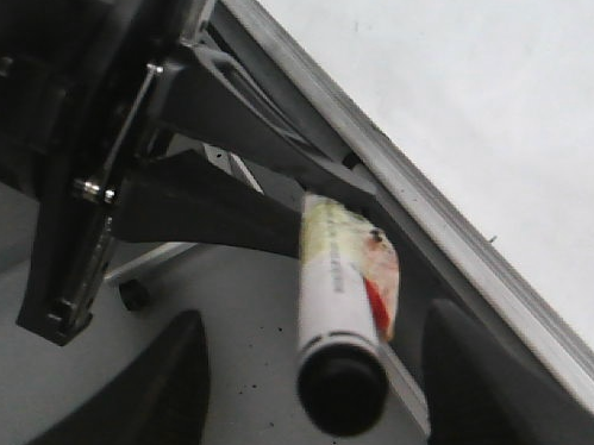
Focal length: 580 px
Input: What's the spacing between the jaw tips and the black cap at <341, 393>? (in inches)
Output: The black cap at <341, 393> is 1.0 in away.
